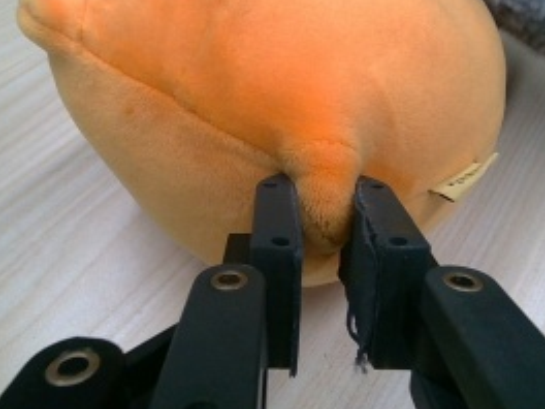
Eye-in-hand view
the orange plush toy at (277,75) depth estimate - 9.5 cm
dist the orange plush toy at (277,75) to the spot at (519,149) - 15.9 cm
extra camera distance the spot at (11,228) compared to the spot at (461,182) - 6.1 cm
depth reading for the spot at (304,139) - 9.4 cm
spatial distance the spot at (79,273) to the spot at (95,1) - 10.1 cm
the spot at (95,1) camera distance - 10.6 cm
